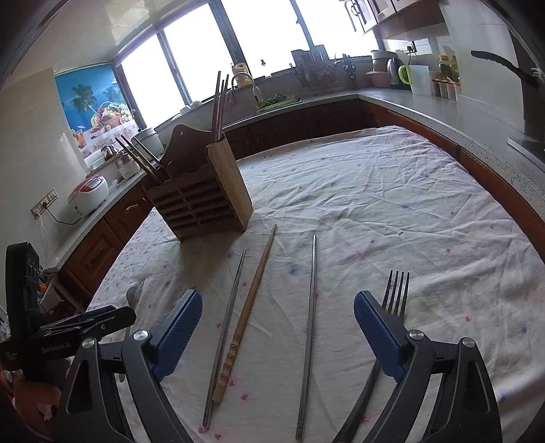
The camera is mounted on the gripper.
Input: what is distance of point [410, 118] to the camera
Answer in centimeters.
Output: about 46.7 cm
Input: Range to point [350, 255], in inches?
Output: about 8.7 in
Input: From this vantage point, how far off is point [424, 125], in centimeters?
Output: about 40.0 cm
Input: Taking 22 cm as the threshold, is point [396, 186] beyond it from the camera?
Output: yep
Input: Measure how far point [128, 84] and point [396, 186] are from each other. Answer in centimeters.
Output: about 281.8 cm
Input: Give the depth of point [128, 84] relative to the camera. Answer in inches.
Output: about 58.9 in
